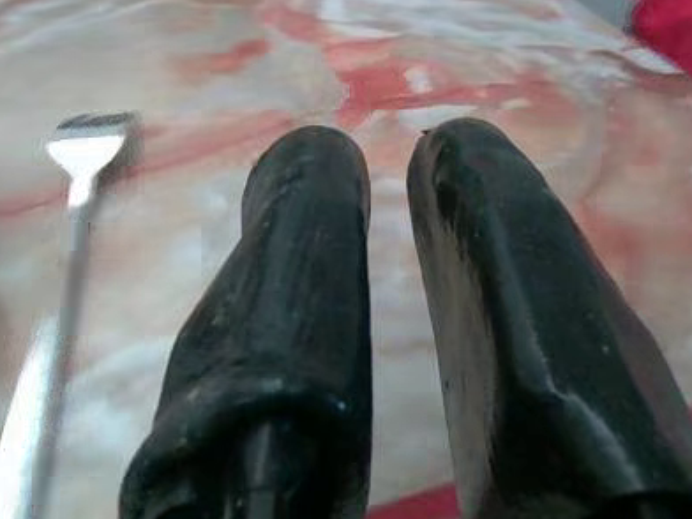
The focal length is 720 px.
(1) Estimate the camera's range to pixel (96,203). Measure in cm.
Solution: 26 centimetres.
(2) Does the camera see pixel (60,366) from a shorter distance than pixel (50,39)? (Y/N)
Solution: Y.
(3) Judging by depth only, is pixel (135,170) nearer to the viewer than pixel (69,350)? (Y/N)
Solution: N.
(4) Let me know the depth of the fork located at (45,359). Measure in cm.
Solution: 21 centimetres.
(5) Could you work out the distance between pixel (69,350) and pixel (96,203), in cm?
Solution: 7 centimetres.
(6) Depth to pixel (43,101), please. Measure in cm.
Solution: 32 centimetres.
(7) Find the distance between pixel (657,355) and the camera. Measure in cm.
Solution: 7 centimetres.
